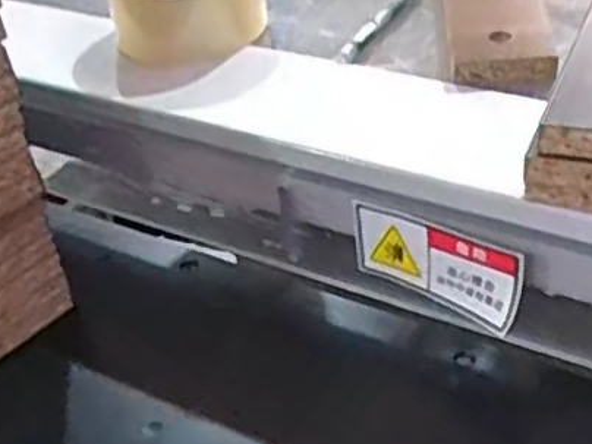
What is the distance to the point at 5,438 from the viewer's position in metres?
0.556

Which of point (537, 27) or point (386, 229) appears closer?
point (386, 229)

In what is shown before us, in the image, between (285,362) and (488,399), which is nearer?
(488,399)

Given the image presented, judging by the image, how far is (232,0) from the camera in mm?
637

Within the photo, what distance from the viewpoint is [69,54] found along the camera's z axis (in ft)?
2.032

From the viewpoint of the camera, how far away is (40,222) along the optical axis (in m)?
0.563

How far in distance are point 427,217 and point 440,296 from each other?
49 mm

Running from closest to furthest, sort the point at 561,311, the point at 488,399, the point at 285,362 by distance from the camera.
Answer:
the point at 561,311, the point at 488,399, the point at 285,362

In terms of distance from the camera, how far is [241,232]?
0.576 meters

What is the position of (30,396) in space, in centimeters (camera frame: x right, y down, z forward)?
(-16.7, 11.0, 56.8)

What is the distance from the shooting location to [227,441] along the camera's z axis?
1.621ft

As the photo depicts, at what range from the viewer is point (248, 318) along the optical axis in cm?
58.4

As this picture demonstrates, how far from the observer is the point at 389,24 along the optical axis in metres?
0.634

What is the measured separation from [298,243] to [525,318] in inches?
6.18

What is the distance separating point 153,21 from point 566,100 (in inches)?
12.38

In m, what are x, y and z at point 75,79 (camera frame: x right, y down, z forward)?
(-0.153, -0.099, 0.638)

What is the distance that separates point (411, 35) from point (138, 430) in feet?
1.045

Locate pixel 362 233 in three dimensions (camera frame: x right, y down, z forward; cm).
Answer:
(3.8, 0.7, 51.1)

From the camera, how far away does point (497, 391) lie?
50.5 centimetres

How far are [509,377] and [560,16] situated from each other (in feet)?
0.795

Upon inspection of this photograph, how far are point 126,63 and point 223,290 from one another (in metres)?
0.178

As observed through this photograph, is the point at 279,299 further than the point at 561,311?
Yes

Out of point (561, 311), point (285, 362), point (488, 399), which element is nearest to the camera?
point (561, 311)
